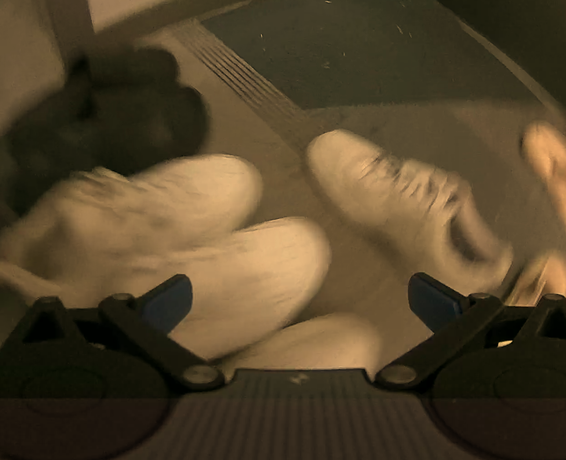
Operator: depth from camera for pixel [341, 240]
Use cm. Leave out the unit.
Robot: 41.4
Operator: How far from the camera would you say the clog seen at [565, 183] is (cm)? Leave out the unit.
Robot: 47.0
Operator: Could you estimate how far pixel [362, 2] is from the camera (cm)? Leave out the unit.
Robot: 69.9
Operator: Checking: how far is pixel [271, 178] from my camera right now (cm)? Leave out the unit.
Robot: 43.8
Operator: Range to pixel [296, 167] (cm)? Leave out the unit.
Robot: 45.0
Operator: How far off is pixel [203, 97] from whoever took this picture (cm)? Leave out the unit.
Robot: 48.2
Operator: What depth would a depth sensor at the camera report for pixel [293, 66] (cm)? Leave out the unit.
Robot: 54.2
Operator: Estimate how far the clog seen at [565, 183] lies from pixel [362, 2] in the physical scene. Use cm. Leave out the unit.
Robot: 63.9
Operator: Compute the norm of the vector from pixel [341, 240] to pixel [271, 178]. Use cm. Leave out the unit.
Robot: 12.0
